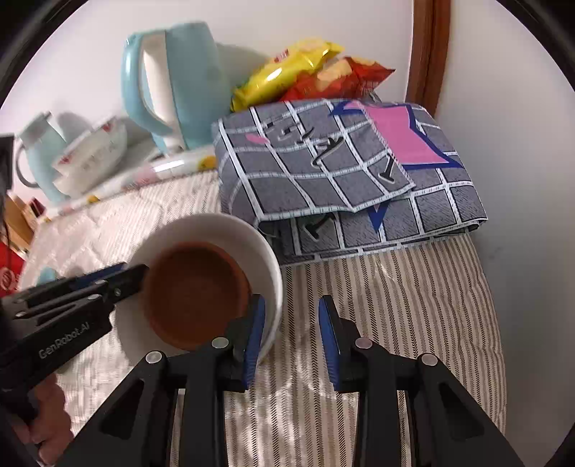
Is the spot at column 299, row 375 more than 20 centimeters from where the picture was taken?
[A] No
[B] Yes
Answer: [A]
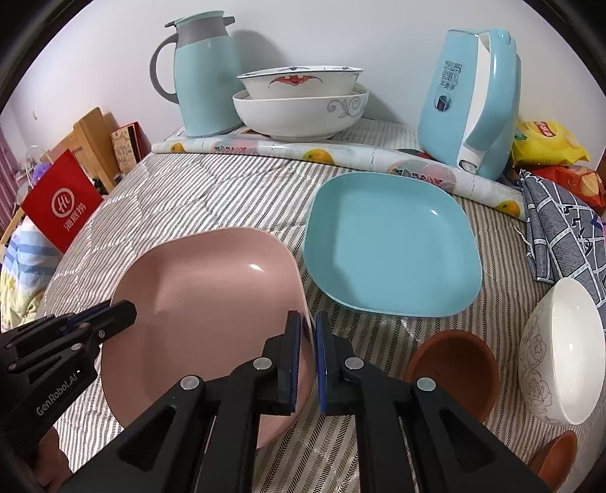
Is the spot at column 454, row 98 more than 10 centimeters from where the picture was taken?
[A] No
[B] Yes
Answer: [B]
